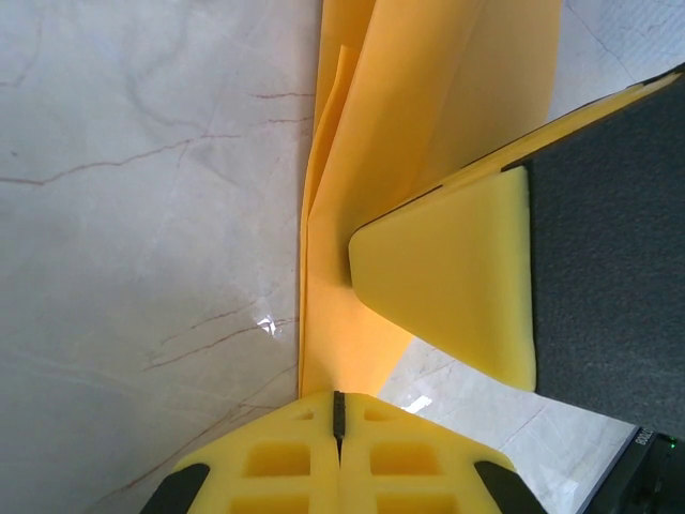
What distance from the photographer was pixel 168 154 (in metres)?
0.065

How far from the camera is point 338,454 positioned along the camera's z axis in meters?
0.065

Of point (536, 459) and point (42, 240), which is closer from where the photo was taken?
point (42, 240)

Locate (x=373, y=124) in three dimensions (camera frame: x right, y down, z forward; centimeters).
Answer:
(0.8, -2.9, 9.0)

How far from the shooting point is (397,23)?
0.089 meters

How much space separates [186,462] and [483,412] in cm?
11.1

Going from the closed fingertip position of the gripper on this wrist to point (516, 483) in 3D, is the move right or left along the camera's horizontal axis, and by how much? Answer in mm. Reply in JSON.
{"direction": "right", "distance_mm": 24}

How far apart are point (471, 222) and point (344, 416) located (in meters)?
0.042

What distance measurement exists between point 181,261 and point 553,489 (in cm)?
21.9

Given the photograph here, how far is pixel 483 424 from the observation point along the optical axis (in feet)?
0.476

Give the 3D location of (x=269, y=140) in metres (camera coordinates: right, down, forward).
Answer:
(-0.012, -0.021, 0.076)

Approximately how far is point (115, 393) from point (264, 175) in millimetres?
44

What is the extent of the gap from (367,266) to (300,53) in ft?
0.137

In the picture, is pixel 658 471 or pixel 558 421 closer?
pixel 558 421

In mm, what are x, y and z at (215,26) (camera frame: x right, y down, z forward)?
(-19, -37, 67)

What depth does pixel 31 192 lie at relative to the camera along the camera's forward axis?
0.055 metres

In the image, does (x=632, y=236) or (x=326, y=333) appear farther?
(x=326, y=333)

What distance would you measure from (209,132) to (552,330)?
62 mm

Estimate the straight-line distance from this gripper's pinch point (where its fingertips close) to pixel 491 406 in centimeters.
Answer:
7.9

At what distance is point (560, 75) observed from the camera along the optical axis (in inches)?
5.65

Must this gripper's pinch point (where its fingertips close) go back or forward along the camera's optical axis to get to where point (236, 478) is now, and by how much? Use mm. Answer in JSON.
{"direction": "back", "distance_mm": 33}

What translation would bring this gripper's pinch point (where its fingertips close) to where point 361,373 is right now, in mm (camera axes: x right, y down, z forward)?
(5, -8, 6)

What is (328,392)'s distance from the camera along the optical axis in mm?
90

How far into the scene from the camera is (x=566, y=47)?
14.4cm

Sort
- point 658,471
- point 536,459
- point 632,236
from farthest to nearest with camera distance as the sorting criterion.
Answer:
point 658,471, point 536,459, point 632,236

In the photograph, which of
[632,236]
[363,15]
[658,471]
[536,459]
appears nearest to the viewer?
[632,236]

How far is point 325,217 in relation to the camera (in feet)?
0.281
